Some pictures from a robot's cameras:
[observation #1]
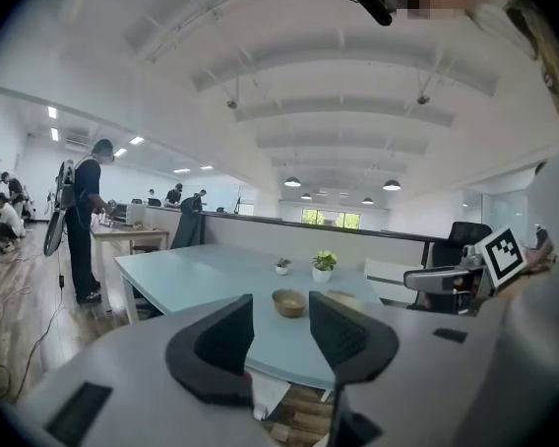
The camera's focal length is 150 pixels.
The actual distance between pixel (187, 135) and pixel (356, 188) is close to 5.51 meters.
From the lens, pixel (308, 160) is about 4.88 meters away.
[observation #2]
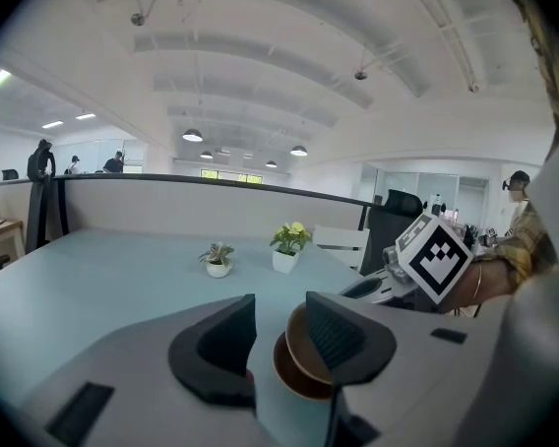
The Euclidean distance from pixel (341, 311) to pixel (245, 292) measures 0.30 meters.
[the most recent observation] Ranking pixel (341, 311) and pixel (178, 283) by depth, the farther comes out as pixel (178, 283).
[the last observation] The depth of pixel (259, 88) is 2.76 meters.
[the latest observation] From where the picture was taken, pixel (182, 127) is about 3.89 meters away.
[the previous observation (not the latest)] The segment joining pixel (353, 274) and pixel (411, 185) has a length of 5.04 meters.
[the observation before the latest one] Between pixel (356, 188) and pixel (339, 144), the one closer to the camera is pixel (339, 144).
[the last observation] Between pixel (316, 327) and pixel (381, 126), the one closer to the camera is pixel (316, 327).
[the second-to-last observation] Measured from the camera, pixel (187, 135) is 2.40 meters away.
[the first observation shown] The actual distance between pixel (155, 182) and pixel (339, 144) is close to 6.04 meters.
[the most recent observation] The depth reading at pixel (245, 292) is 0.33 meters.
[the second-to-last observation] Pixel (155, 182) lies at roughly 4.17 meters from the camera.
